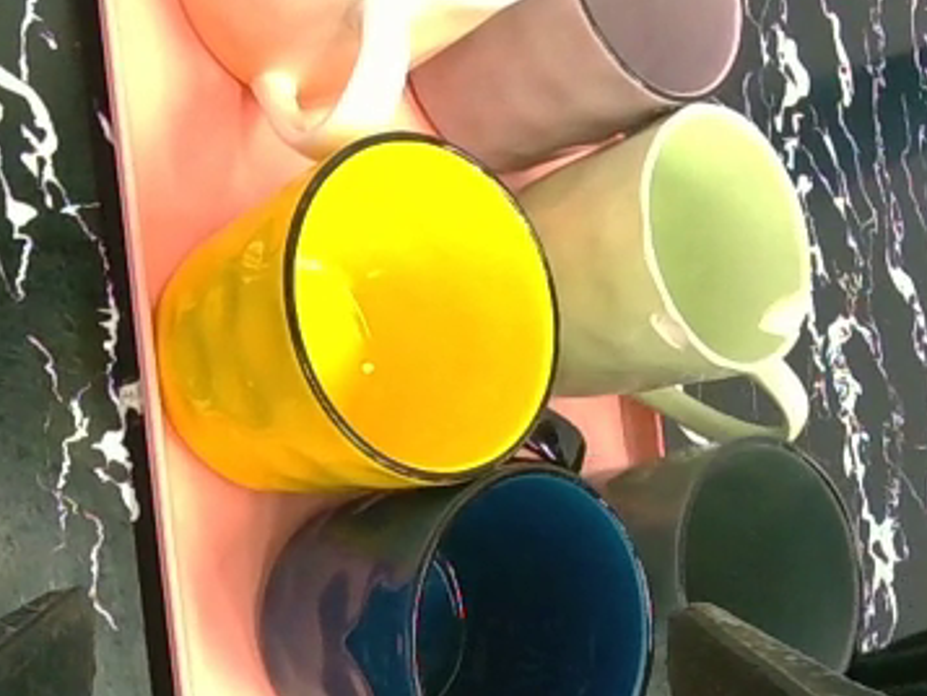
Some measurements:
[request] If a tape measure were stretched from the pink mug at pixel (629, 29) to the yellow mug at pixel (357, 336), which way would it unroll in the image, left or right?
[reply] left
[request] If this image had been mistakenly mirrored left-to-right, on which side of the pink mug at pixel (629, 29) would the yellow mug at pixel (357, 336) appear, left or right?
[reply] right
